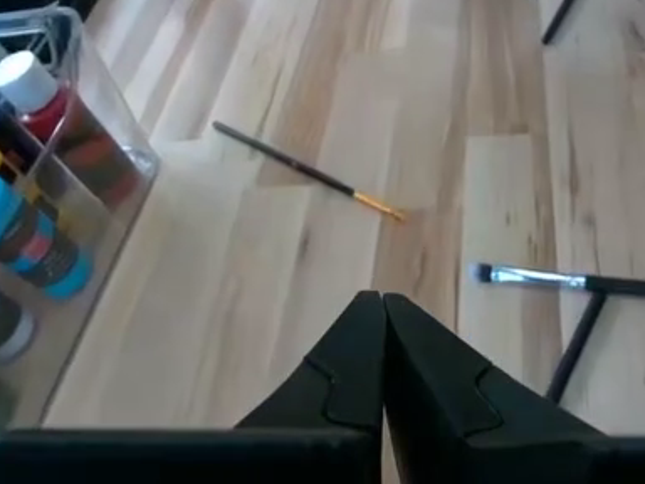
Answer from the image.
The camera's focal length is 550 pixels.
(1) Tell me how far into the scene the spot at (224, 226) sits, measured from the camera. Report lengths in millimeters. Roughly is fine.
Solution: From the viewpoint of this photo, the spot at (224, 226) is 324 millimetres away.
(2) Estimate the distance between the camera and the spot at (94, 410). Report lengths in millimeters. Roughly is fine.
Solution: The z-distance from the camera to the spot at (94, 410) is 278 millimetres.
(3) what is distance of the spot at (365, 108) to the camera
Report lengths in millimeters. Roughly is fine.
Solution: The depth at the spot at (365, 108) is 346 millimetres.
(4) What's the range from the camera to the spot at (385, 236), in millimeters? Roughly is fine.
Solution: Relative to the camera, the spot at (385, 236) sits at a depth of 287 millimetres.
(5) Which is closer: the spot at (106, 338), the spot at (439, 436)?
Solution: The spot at (106, 338) and the spot at (439, 436) differ in depth, and the closer of them is the spot at (439, 436).
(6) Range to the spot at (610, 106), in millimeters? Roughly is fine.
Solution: The spot at (610, 106) lies at roughly 293 millimetres from the camera.
